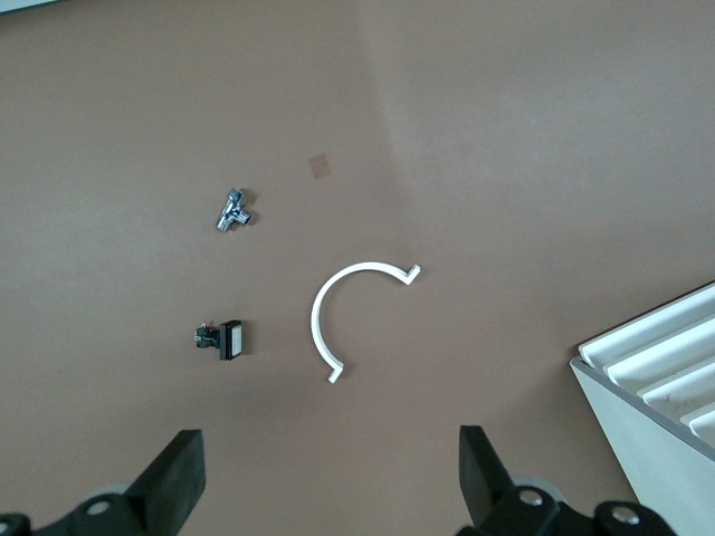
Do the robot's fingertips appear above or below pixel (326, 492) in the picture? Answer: above
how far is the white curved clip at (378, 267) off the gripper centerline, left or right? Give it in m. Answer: right: 0.033 meters
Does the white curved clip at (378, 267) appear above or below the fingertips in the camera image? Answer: above
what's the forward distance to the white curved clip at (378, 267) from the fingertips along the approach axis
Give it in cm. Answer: 43.0 centimeters
